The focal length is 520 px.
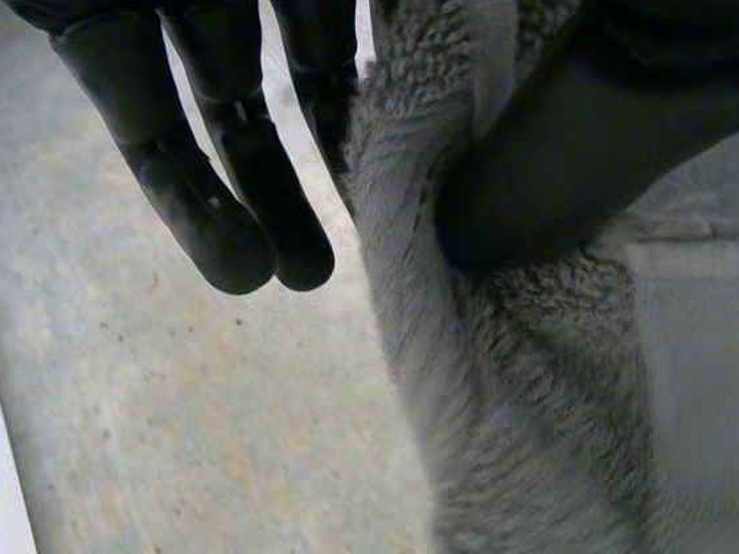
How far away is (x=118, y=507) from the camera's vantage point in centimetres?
55.8

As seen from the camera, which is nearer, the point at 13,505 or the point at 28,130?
the point at 13,505

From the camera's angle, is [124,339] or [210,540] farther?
[124,339]

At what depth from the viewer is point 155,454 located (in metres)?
0.579

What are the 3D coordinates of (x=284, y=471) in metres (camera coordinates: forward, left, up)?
(0.540, 0.089, -0.204)

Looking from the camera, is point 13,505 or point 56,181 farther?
point 56,181

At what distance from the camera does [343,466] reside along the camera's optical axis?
53.2cm

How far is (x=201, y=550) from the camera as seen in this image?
519mm

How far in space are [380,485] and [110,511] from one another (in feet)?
0.975

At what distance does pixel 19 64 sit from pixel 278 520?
102.0cm

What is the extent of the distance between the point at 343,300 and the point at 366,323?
0.044 metres

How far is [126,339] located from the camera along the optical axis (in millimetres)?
661

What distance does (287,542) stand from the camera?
50.5cm

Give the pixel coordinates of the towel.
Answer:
[518,409]

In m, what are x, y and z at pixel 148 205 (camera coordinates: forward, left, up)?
(0.767, 0.321, 0.104)

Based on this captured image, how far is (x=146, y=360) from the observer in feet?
2.100

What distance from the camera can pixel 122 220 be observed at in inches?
30.07

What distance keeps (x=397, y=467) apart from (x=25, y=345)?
518 mm
